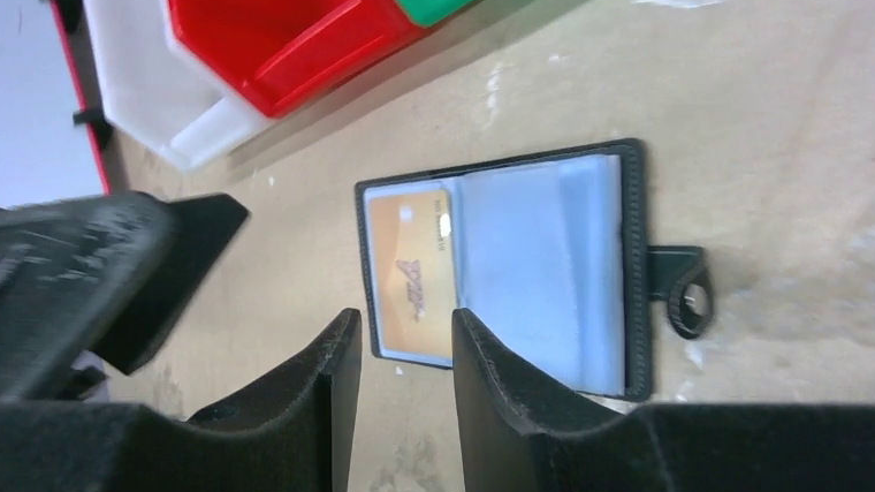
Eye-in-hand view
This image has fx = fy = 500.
Would a 0.34m advance of the TCP along its approach vector fall short of the red bin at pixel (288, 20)? (Y/N)
N.
Must the jaws be moved left so they line up with the red bin? (Y/N)
Y.
What is the Euclidean distance from the gripper fingertips to the gold card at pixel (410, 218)?
0.126m.
